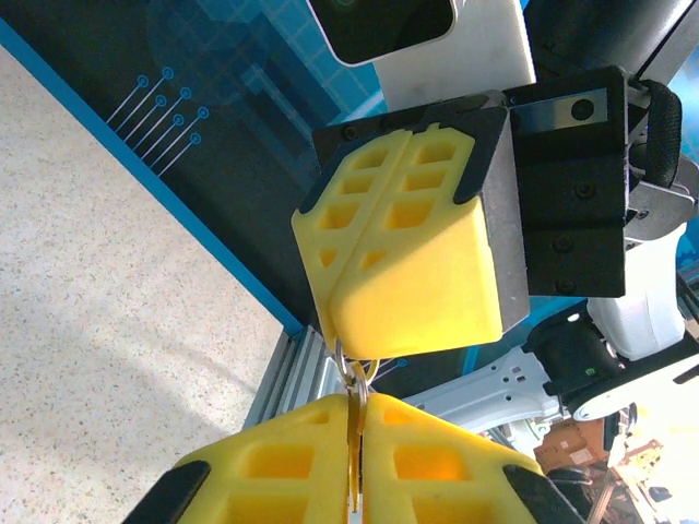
1. Between the key located at [355, 405] and point [339, 451], what's the distance?
0.6 inches.
2. Between point [250, 223] and point [612, 400], what's the distance?
22.2 inches.
3. Between point [98, 158] and point [644, 132], what's the distance?
25.3 inches.
4. Between point [643, 386] and point [44, 440], what's the distance?
20.5 inches.
5. what depth is point [643, 386] at
14.8 inches.
6. Looking at this photo, would you say point [612, 400] is nearer to the camera than point [250, 223]? (Y/N)
Y.
7. What's the depth to the key located at [355, 405]?
3.2 inches.
